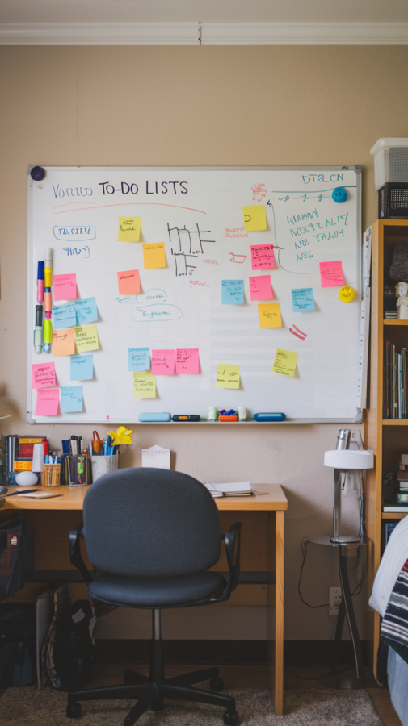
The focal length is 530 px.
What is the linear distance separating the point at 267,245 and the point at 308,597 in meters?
1.57

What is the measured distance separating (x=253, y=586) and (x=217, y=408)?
2.61 feet

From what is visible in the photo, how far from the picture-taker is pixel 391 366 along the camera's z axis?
2189 mm

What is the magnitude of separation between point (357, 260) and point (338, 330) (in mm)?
315

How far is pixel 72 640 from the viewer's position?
2015mm

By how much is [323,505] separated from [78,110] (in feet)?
6.80

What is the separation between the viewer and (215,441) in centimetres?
235

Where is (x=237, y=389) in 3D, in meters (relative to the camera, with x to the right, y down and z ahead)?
(0.15, 0.12, 2.35)

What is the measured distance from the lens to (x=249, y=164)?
2.39 metres

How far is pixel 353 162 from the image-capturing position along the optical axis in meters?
2.40

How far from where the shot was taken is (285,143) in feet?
7.87

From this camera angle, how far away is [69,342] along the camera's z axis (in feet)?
7.74

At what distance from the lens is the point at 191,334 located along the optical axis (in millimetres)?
2360

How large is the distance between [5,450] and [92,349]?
22.9 inches

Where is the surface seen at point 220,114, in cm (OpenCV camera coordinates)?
(7, -110, 240)

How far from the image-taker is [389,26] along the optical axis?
239 cm

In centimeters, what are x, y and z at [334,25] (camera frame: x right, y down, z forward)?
(57, -147, 239)

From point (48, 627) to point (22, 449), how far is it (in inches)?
29.0
